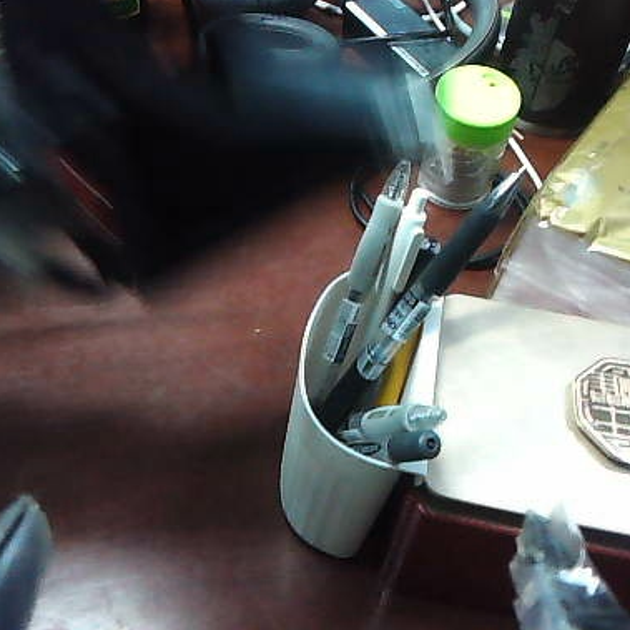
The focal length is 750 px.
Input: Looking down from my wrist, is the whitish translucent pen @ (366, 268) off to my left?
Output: no
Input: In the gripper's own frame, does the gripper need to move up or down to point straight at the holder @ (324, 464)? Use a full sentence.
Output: To aim directly at the holder @ (324, 464), the end effector must shift, in its own frame, down.
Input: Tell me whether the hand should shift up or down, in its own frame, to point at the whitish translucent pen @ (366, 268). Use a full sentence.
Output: In the tool frame, pointing straight at the whitish translucent pen @ (366, 268) requires the gripper to move down.
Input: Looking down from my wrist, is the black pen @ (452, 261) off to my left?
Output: no
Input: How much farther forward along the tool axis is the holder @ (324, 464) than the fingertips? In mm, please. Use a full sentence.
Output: Along the tool axis, the holder @ (324, 464) sits beyond the tool tip by 131 mm.
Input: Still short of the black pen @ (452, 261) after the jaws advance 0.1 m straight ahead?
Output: yes
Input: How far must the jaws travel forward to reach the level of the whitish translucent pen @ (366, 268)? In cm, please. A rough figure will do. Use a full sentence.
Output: The axial distance from the jaws to the whitish translucent pen @ (366, 268) is 18 cm.
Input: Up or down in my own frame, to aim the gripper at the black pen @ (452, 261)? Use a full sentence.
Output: In the gripper's own frame, the vertical direction toward the black pen @ (452, 261) is down.
